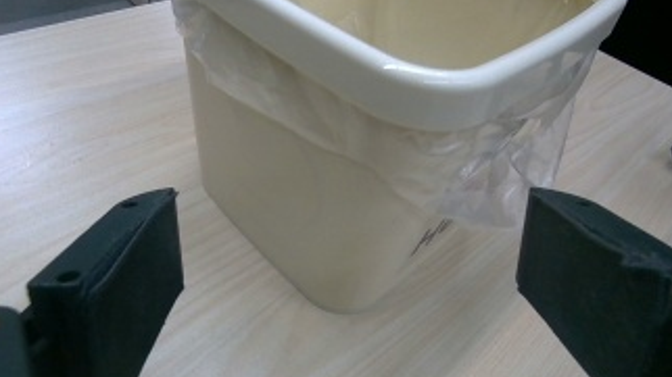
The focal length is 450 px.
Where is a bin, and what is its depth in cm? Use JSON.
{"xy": [366, 130], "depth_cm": 14.5}
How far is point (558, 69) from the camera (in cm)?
16.5
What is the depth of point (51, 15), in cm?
159.3
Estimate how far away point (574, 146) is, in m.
0.374
